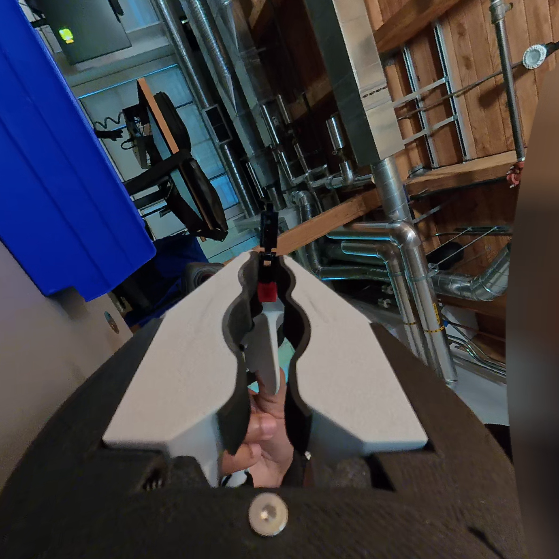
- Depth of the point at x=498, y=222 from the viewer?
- It's roughly 2.917m from the lens.
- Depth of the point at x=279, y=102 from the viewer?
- It's roughly 4.329m from the lens.
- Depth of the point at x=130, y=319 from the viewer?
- It's roughly 2.334m from the lens.
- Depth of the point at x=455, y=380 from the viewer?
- It's roughly 2.910m from the lens.
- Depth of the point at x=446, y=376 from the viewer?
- It's roughly 2.902m from the lens.
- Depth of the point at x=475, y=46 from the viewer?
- It's roughly 2.501m from the lens.
